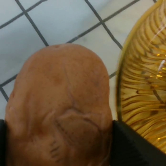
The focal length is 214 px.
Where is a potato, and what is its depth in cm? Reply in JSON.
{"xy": [60, 97], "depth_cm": 9.7}
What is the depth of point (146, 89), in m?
0.158
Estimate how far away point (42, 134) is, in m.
0.096
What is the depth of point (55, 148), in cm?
9.3
